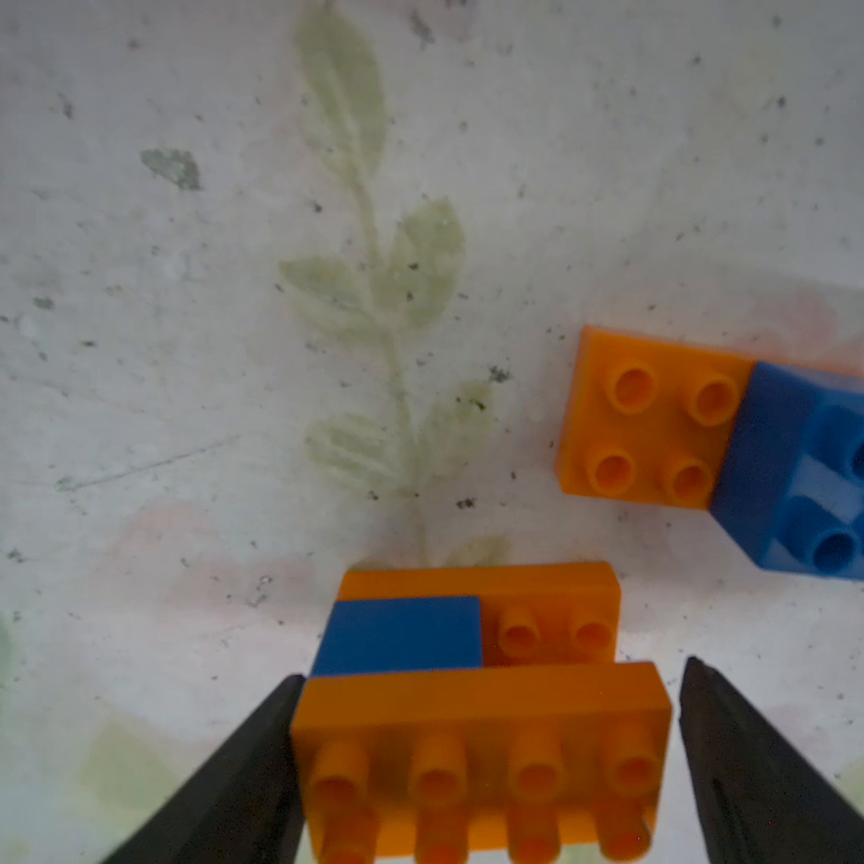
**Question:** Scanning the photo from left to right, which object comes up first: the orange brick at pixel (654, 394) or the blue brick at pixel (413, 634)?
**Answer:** the blue brick

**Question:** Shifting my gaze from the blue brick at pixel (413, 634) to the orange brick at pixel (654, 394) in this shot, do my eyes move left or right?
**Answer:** right

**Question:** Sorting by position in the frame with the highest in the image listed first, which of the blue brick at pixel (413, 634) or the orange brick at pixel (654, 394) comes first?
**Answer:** the orange brick

